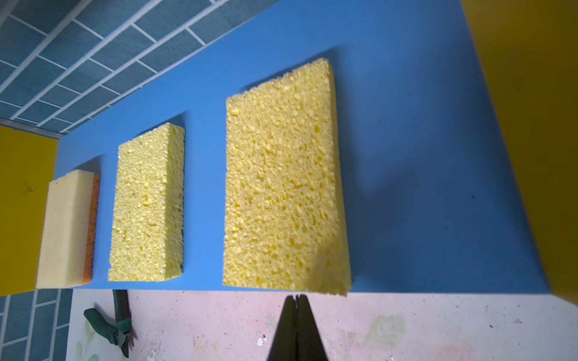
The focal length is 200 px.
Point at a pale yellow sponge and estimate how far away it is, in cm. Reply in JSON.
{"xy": [286, 235], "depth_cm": 11.3}
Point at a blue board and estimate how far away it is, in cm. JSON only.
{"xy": [440, 235], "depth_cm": 9.7}
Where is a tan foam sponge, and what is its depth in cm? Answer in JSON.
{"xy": [67, 248], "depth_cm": 20.9}
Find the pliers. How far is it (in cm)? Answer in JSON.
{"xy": [103, 327], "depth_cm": 42.0}
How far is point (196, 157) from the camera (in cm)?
17.4
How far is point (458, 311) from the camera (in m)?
0.20
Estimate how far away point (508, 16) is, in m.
0.10
